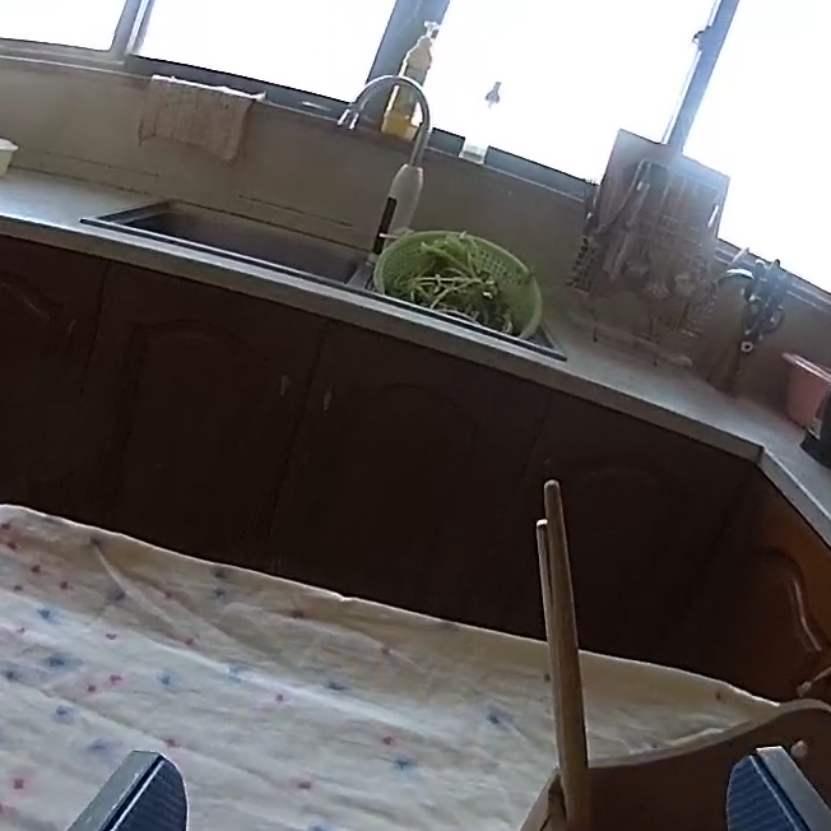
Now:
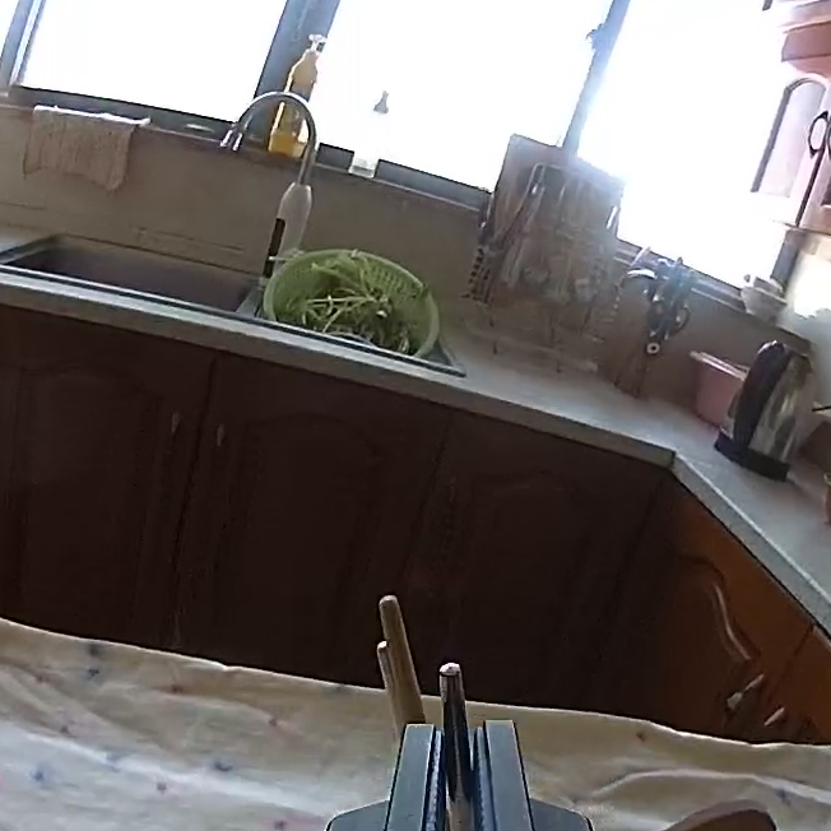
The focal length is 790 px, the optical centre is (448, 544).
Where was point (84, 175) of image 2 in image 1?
[199, 145]
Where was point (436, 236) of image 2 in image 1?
[542, 224]
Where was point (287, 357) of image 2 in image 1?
[395, 330]
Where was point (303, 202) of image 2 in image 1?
[415, 183]
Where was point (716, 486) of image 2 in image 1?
[801, 483]
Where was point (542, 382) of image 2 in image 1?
[638, 372]
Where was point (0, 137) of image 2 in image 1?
[116, 103]
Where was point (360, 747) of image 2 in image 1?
[463, 679]
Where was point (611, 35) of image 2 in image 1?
[717, 38]
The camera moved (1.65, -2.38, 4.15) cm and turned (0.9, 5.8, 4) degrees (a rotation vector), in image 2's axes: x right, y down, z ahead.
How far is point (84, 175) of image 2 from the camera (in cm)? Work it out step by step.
Same point in image 1: (199, 145)
Lens distortion: too large to triangulate
Estimated depth ~ 134.5 cm
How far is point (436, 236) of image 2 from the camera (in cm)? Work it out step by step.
Same point in image 1: (542, 224)
Lens distortion: too large to triangulate
Estimated depth ~ 153.5 cm
